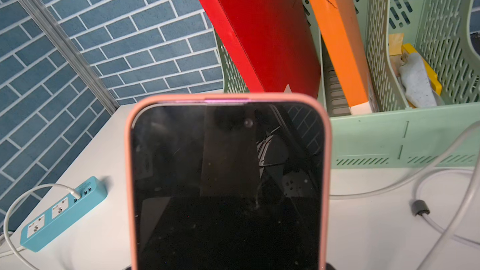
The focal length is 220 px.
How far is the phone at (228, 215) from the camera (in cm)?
8.0
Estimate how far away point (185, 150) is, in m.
0.08
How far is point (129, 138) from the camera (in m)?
0.08
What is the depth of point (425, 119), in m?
0.24
